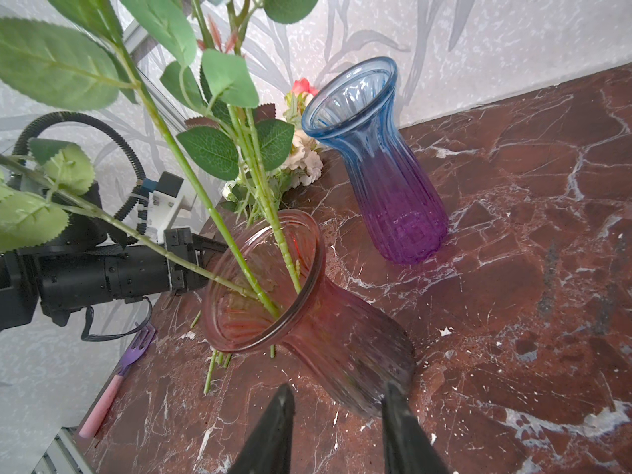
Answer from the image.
the stem at column 120, row 48 lateral side vs the fingertips:
left
TCP to the stem at column 120, row 48 along tool axis:
9.6 cm
the stem at column 120, row 48 vert. offset from the gripper's centerline, wrist cam:
up by 10.7 cm
